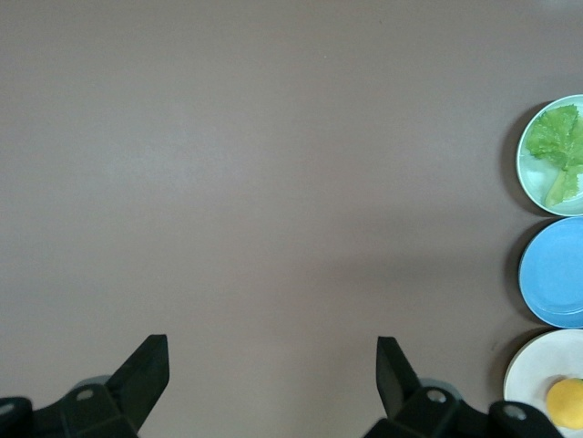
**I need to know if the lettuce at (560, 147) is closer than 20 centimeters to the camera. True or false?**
false

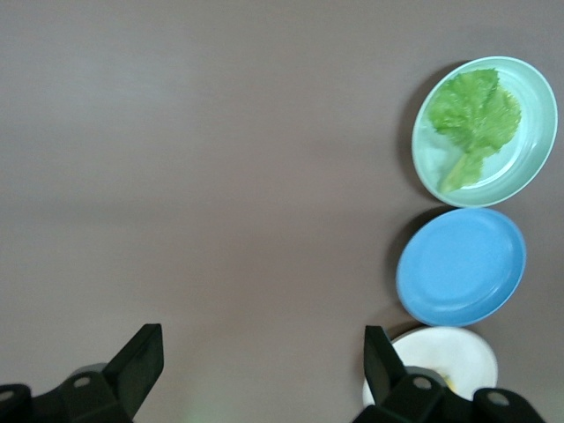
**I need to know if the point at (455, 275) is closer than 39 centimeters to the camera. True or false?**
false

